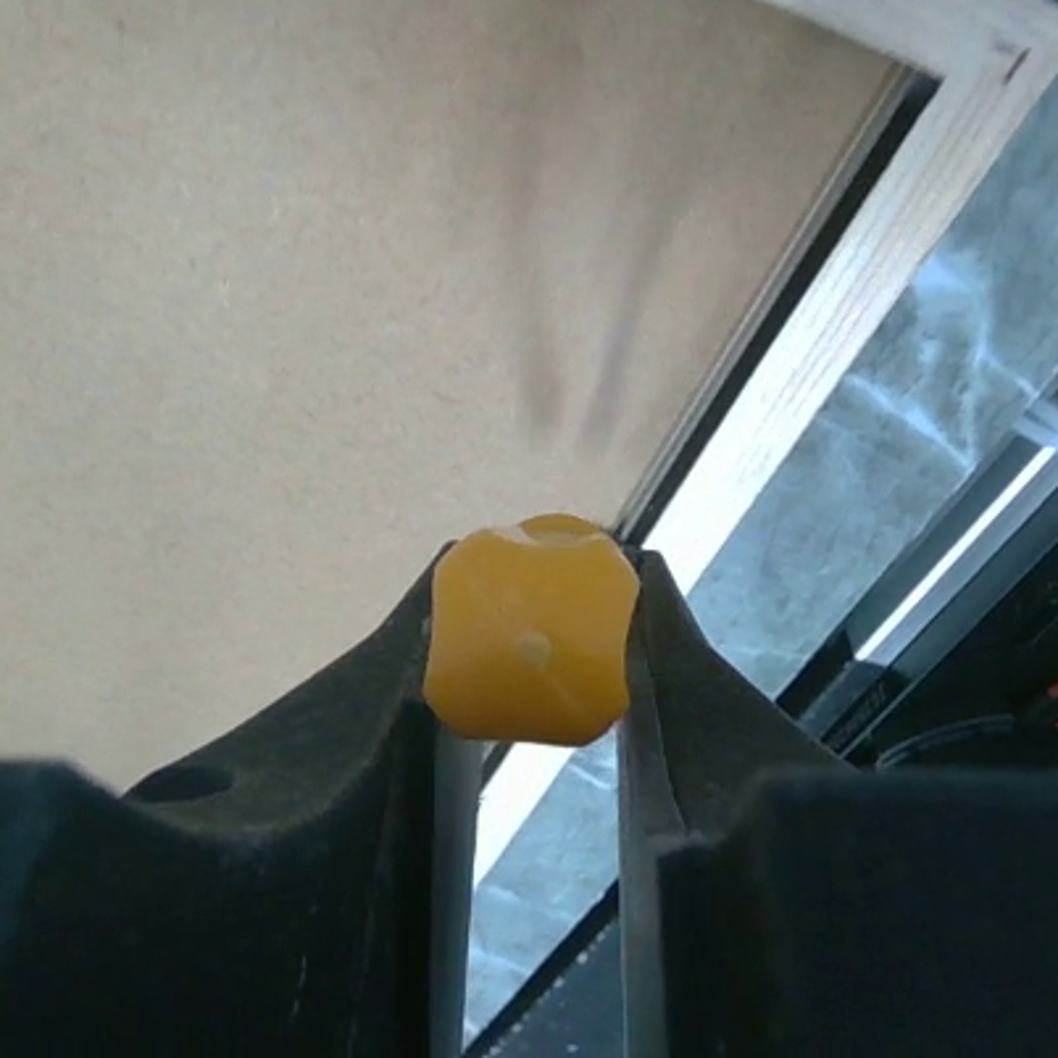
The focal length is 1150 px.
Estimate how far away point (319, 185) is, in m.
0.179
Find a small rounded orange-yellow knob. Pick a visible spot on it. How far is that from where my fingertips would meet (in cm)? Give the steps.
Where the fingertips would meet: at (555, 565), depth ~ 14.9 cm
Small rounded orange-yellow knob: at (535, 585), depth ~ 10.0 cm
Ahead = object depth - fingertip depth = 10.0 - 14.9 = -4.9 cm
Right of the fingertips ~ 0.0 cm
Down from the fingertips ~ -0.4 cm
Total distance = sqrt(ahead**2 + right**2 + down**2) = sqrt((-4.9)**2 + 0.0**2 + (-0.4)**2) = 4.9 cm
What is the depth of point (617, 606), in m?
0.099
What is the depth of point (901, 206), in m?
0.176
